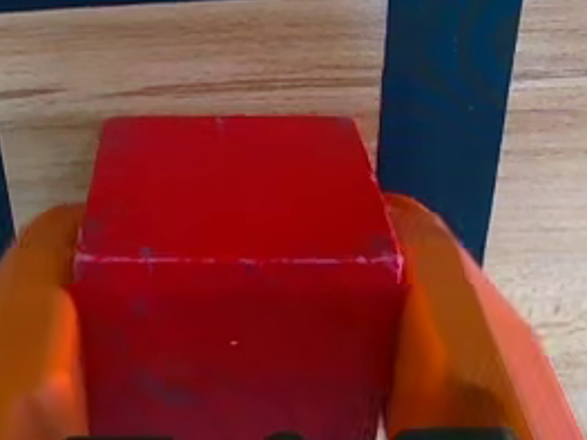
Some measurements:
Question: How much more distant from the viewpoint is the surface at 119,92 than the surface at 56,416, in centimeters?
Answer: about 4.3 cm

Question: When you look at this picture and think about how far things are from the camera, which would you say is nearer, the small matte red cube at 237,273 or the surface at 505,159?
Answer: the small matte red cube at 237,273

Question: How far is the surface at 18,309 from me, looking through this camera, in centimeters?
Answer: about 10.7 cm

Question: Does the camera see the surface at 331,121 from a shorter distance than the surface at 45,351?
Answer: nope

Question: what is distance of the surface at 427,3 to the camera
(Unit: centimeters)
Answer: about 13.4 cm

Question: The small matte red cube at 237,273 and the surface at 331,121: distance, in centimeters?
Answer: about 3.9 cm

Question: How long would a straight line from the surface at 45,351 to the surface at 505,159 be, in centimeters?
Answer: about 8.5 cm

